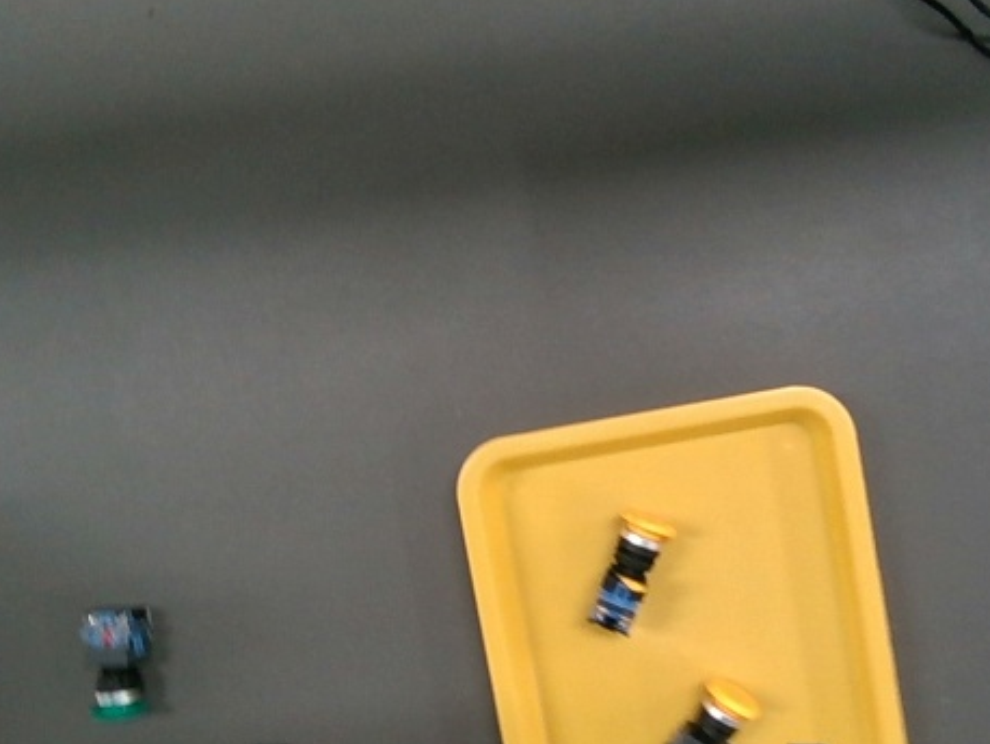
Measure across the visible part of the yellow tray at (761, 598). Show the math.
Real size ≈ 26.6 cm
Edges: (493, 690), (885, 621)
Apparent size = √((885 − 493)² + (690 − 621)²) = 398 px
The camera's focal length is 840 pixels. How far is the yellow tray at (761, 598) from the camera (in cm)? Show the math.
Depth = focal length × real size ÷ apparent size = 840 × 26.6 ÷ 398 = 56.1 cm
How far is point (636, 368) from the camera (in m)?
0.577
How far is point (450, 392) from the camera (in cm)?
58.9
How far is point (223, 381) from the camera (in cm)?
60.3
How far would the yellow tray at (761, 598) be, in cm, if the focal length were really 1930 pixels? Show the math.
Depth = focal length × real size ÷ apparent size = 1930 × 26.6 ÷ 398 = 129.0 cm
